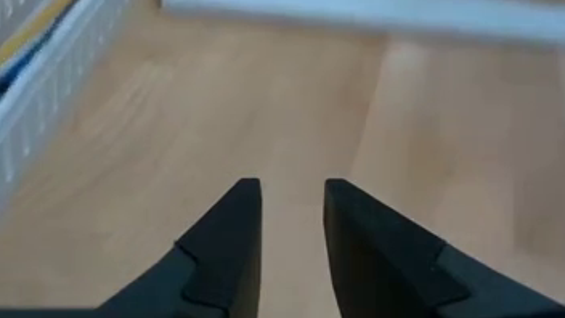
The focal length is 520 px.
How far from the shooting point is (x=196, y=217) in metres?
0.232

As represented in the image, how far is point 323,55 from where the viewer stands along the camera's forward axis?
1.114ft

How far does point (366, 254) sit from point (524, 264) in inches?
8.54

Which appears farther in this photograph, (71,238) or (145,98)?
(145,98)

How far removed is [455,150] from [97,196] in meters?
0.203

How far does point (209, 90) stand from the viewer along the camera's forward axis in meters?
0.288

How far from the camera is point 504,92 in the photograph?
0.367m

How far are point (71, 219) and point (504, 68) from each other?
1.050 feet

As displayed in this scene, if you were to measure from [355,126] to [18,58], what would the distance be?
187 millimetres

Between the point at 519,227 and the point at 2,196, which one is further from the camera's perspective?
the point at 519,227

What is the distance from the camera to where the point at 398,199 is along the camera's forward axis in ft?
0.894

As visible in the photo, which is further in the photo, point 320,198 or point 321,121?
point 321,121

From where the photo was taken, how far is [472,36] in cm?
40.5

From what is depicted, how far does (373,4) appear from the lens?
393mm

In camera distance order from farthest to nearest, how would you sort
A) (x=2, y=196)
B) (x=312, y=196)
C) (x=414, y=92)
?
(x=414, y=92) > (x=312, y=196) > (x=2, y=196)

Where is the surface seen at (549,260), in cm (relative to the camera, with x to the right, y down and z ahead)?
(13.4, 5.1, 27.4)

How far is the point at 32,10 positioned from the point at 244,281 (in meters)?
0.281

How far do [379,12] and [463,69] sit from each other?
7.4 centimetres

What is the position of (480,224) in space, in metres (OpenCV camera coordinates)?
(0.102, 0.033, 0.277)

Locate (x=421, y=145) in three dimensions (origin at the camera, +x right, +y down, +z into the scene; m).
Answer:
(0.080, -0.008, 0.306)

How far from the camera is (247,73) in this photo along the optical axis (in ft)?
1.006

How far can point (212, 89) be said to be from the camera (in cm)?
29.0

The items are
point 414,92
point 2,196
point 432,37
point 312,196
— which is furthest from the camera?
point 432,37
